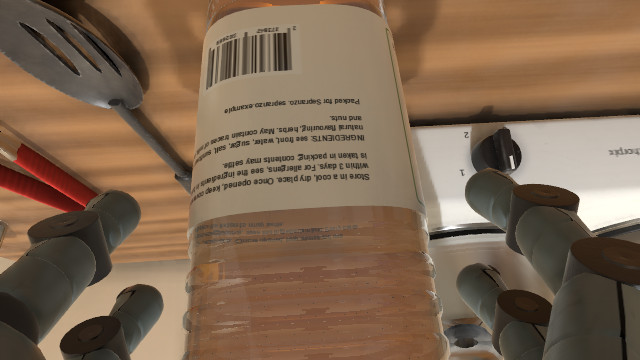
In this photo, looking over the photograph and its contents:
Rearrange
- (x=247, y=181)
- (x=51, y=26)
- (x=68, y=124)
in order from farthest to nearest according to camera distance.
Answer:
1. (x=68, y=124)
2. (x=51, y=26)
3. (x=247, y=181)

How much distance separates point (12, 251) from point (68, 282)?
0.640 metres

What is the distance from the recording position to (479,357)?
141 millimetres

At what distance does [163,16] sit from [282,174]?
14.9 centimetres

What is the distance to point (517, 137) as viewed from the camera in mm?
302

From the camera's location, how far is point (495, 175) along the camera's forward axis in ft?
0.394

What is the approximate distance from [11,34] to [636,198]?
435mm

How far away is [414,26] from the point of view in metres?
0.223

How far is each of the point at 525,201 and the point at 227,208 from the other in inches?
3.18

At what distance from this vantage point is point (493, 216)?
11.4cm

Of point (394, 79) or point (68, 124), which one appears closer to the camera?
point (394, 79)

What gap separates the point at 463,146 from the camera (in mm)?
300

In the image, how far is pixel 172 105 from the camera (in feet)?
0.907

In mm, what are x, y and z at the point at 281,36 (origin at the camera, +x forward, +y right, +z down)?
(131, -13, -50)

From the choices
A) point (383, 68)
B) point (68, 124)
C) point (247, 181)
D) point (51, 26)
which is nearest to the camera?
point (247, 181)

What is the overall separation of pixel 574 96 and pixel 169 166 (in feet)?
1.114

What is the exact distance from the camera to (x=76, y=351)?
106 millimetres

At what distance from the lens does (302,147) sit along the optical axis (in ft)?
0.370

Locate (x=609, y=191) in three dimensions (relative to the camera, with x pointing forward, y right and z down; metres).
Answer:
(0.293, 0.223, 0.009)

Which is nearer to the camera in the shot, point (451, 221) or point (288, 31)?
point (288, 31)

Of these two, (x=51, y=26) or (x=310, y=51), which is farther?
(x=51, y=26)

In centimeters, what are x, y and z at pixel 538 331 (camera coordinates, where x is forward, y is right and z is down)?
(10.6, 6.1, 4.2)

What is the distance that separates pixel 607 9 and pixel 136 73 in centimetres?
28.8
